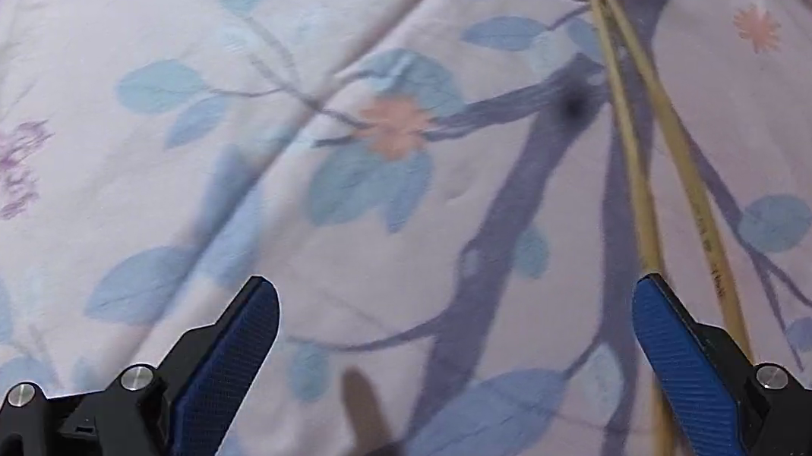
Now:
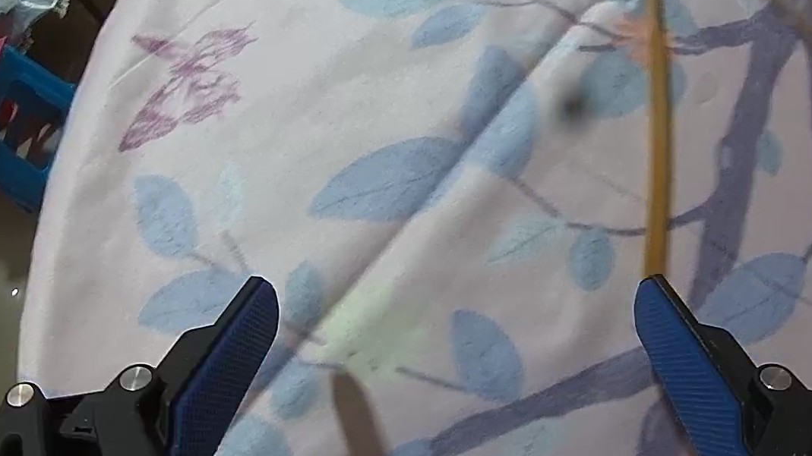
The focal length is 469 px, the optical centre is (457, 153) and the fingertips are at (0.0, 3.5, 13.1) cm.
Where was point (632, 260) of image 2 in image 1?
[349, 376]
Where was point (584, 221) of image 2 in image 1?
[302, 335]
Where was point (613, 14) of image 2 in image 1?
[362, 97]
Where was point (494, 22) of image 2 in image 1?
[237, 117]
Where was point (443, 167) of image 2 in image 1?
[180, 276]
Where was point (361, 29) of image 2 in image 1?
[128, 127]
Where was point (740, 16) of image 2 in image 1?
[528, 81]
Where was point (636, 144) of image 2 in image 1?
[363, 252]
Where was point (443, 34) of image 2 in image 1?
[190, 133]
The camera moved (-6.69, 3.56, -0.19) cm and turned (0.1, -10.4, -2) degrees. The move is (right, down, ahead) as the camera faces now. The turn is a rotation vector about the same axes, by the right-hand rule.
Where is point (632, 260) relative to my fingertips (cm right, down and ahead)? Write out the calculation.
Same point in image 1: (349, 376)
Lens distortion: too large to triangulate
Depth by eye ~ 13.8 cm
Right of the camera ~ 5.5 cm
Down from the camera ~ 3.4 cm
From the fingertips = (right, down, depth) - fingertips = (5.5, 3.4, 13.8) - (0.0, 3.5, 13.1) = (5.5, -0.1, 0.7) cm
Between the fingers? no
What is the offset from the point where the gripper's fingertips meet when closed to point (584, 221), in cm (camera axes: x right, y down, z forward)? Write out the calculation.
Same point in image 1: (302, 335)
Lens distortion: too large to triangulate
Depth by eye ~ 14.5 cm
Right of the camera ~ 4.1 cm
Down from the camera ~ 2.2 cm
From the fingertips = (right, down, depth) - fingertips = (4.1, 2.2, 14.5) - (0.0, 3.5, 13.1) = (4.1, -1.3, 1.4) cm
Between the fingers? no
